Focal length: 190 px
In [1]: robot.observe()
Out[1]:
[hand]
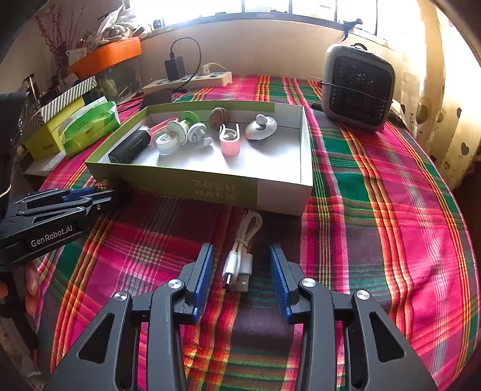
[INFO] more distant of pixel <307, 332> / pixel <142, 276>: Pixel <142, 276>
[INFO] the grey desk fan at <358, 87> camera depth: 7 inches
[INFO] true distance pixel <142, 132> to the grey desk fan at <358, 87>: 12 inches
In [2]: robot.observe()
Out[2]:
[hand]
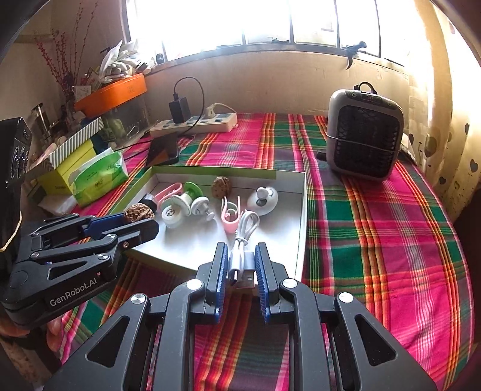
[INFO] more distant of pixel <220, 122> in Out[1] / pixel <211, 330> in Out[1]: Pixel <220, 122> in Out[1]
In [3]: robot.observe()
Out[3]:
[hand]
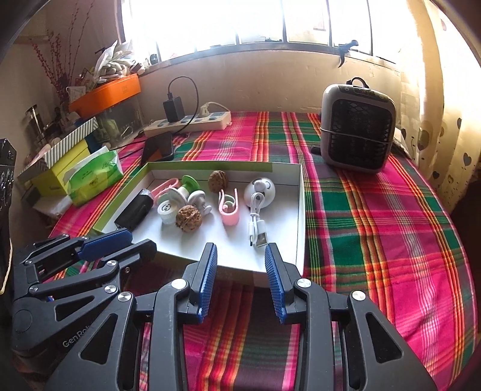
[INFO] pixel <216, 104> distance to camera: 19 inches
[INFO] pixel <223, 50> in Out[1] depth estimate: 17 inches
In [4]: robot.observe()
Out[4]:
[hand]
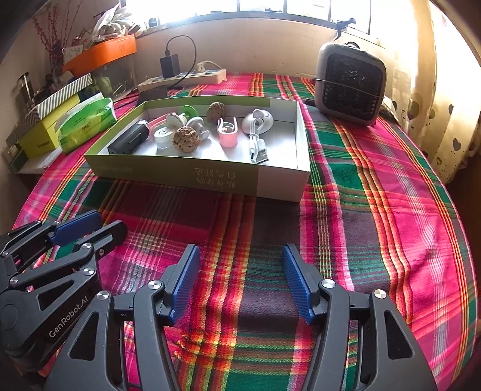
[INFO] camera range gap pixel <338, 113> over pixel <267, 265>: 5 inches
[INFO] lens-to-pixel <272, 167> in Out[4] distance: 5 inches
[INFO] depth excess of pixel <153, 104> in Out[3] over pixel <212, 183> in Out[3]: 13 inches
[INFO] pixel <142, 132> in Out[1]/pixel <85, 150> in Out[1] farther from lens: Pixel <85, 150> in Out[1]
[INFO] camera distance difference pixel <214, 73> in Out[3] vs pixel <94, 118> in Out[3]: 4 inches
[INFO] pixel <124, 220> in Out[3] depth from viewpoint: 8 inches
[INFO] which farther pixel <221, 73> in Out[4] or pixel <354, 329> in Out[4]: Pixel <221, 73> in Out[4]
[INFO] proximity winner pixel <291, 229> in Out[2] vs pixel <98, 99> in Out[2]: Pixel <291, 229> in Out[2]
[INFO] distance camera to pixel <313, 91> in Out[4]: 14 inches
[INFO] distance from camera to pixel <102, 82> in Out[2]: 14 inches
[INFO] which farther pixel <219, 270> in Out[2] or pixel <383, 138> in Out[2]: Pixel <383, 138> in Out[2]
